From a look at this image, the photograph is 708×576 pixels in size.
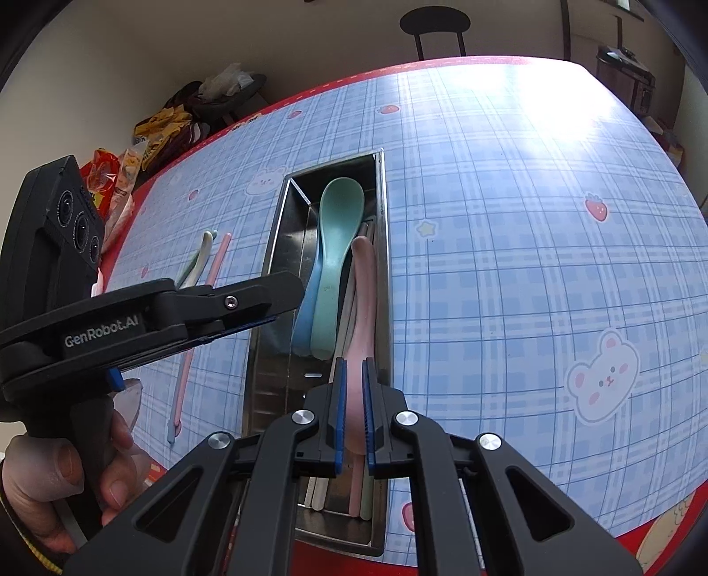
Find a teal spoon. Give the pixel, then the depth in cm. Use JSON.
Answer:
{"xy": [339, 221], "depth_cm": 21.2}

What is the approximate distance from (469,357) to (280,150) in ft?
1.16

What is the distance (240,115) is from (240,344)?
1.25 meters

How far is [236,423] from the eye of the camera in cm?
20.0

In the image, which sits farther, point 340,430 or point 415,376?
point 415,376

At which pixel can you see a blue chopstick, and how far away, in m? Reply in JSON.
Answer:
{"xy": [172, 428], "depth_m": 0.223}

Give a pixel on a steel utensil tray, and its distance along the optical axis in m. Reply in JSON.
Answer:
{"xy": [277, 235], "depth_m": 0.209}

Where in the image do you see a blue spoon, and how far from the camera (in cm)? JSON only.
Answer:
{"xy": [305, 319], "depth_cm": 18.8}

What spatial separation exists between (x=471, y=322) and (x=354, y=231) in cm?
10.9

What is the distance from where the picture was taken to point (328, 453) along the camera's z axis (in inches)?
2.65

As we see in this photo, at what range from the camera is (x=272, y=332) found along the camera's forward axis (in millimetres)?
187

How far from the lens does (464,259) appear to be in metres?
0.18

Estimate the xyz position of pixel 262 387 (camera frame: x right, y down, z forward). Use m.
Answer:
(-0.061, 0.062, 0.170)

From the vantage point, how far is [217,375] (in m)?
0.23

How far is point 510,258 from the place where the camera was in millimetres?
172

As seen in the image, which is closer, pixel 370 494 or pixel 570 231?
pixel 370 494

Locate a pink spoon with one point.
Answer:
(365, 283)

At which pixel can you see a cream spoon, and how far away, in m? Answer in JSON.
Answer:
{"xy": [199, 261], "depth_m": 0.299}

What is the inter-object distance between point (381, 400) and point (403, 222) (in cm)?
16.2

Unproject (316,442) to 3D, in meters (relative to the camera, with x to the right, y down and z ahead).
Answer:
(-0.011, 0.044, 0.072)

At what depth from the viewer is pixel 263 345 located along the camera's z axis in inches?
6.99

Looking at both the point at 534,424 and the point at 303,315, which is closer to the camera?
the point at 534,424

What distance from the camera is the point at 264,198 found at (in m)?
0.30
